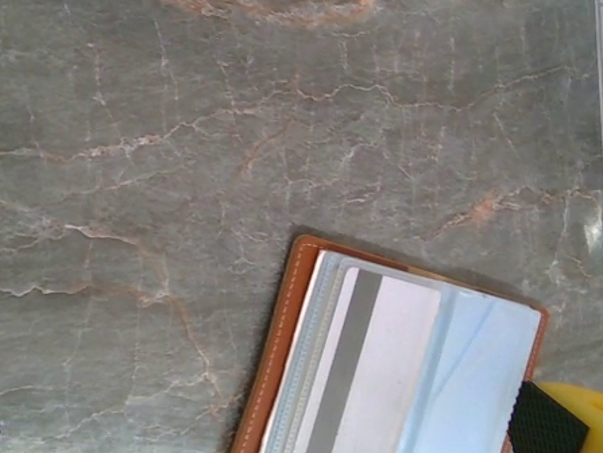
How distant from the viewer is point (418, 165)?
0.766 feet

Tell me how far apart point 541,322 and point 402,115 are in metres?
0.136

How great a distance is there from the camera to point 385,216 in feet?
0.748

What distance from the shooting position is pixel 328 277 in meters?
0.207

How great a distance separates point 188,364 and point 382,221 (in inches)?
3.87

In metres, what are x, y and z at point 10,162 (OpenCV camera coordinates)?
(-0.087, -0.019, 0.150)

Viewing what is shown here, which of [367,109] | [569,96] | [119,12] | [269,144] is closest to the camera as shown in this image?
[119,12]

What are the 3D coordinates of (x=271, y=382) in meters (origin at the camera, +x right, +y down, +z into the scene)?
(-0.012, 0.059, 0.203)

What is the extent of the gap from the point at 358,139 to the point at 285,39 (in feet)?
0.162

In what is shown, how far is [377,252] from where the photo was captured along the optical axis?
229 millimetres

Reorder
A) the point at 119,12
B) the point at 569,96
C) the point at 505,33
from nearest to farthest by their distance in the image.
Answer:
the point at 119,12 → the point at 505,33 → the point at 569,96

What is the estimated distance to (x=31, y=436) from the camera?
16.5 centimetres

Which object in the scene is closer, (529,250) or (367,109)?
(367,109)

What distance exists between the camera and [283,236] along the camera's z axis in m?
0.204

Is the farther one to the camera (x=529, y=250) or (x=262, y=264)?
(x=529, y=250)

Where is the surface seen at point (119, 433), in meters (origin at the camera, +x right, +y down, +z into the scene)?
(-0.063, 0.072, 0.181)

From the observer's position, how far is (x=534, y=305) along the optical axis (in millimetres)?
288

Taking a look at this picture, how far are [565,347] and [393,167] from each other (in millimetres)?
161

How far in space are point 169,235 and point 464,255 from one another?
0.143 meters

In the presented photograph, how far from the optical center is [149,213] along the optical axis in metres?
0.175

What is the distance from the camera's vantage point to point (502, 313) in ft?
0.852

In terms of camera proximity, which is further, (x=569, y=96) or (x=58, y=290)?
(x=569, y=96)

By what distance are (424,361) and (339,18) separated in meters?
0.147
